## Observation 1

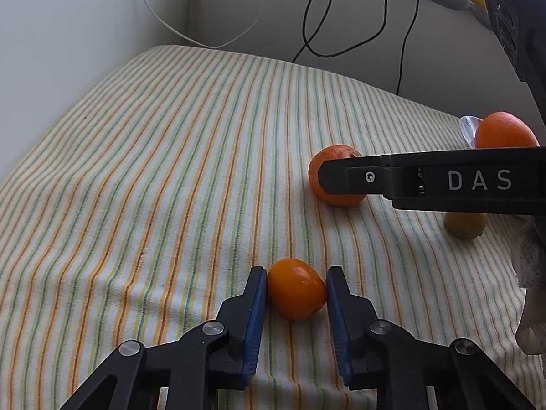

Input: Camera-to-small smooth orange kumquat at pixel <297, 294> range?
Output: Approx. 4.3 in
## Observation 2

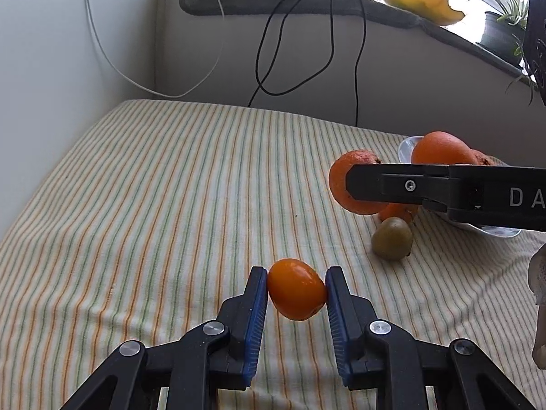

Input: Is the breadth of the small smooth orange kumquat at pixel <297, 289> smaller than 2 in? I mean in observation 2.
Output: Yes
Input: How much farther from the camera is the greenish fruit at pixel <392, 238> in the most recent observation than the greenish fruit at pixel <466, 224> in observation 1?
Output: 1.3 in
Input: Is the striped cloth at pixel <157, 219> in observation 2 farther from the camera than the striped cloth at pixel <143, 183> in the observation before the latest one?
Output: Yes
